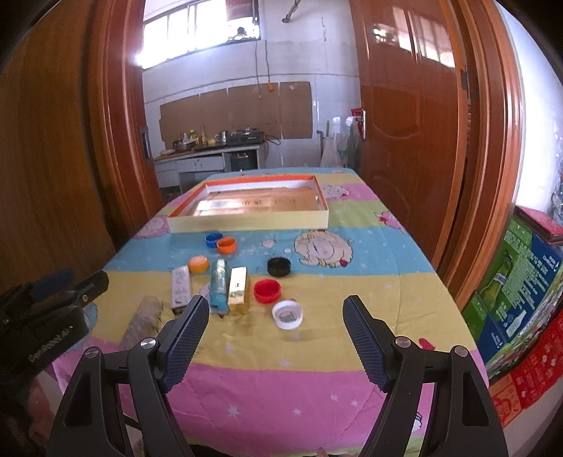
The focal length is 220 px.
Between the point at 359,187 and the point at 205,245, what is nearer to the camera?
the point at 205,245

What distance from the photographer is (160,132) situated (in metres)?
2.135

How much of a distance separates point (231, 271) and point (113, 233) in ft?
1.219

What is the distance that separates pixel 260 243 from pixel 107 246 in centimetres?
31.2

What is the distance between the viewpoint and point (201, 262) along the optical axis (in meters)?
0.282

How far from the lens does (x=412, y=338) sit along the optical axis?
168 millimetres

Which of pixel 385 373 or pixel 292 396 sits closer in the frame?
pixel 385 373

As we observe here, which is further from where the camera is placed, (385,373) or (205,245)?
(205,245)

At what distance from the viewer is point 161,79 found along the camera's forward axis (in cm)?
177.8

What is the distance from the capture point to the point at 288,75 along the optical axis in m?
1.787

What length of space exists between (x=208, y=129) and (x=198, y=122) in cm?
16.3

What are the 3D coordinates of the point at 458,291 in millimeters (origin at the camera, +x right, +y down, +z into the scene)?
(545, 152, 472)

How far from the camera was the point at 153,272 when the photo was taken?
28.2 cm

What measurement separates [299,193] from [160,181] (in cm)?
199.7

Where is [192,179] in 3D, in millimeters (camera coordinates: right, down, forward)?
(-914, -662, 2133)

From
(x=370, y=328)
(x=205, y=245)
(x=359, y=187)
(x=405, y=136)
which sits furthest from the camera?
(x=405, y=136)

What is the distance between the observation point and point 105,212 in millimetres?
379

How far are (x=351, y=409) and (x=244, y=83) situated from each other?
2537 millimetres

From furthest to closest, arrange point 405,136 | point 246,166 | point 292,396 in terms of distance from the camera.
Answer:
point 246,166 > point 405,136 > point 292,396

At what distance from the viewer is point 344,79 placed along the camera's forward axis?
176.4 cm

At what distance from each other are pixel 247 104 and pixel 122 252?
2.218 meters

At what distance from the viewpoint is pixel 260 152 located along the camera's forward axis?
185.4cm

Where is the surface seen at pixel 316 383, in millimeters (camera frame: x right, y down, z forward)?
(31, 115, 145)
